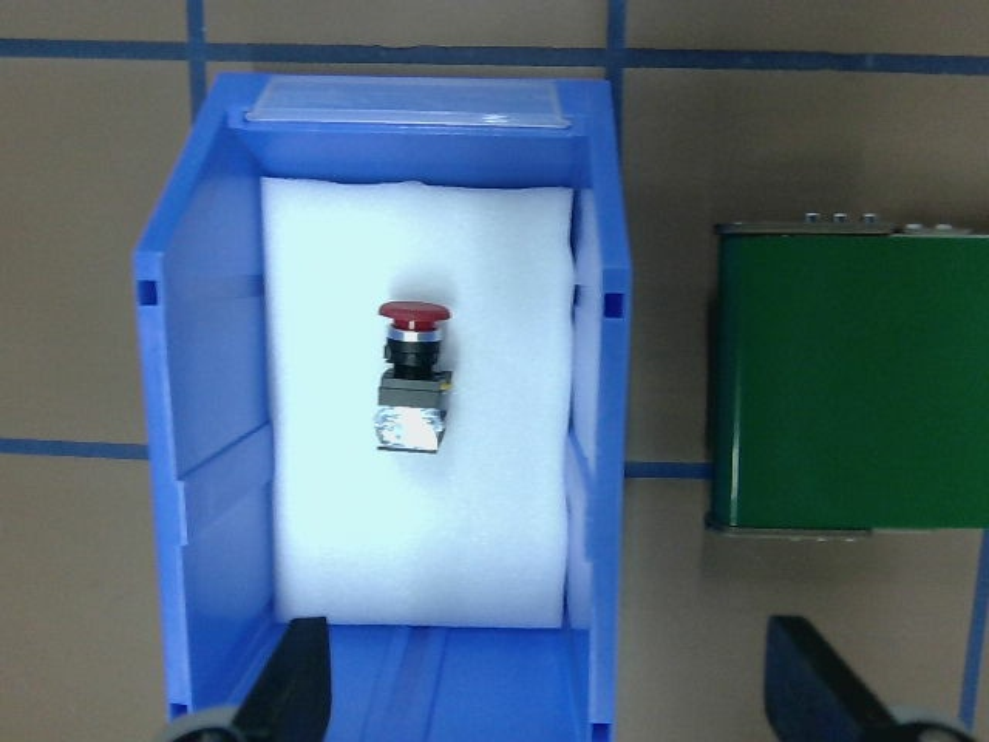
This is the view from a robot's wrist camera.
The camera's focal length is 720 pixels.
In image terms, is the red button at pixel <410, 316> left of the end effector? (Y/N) Y
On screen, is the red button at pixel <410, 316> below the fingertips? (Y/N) N
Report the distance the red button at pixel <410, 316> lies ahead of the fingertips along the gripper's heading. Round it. 21 centimeters
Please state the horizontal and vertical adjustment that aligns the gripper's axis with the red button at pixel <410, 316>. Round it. 6 centimeters to the left, then 6 centimeters up
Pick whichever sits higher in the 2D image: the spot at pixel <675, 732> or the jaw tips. the jaw tips
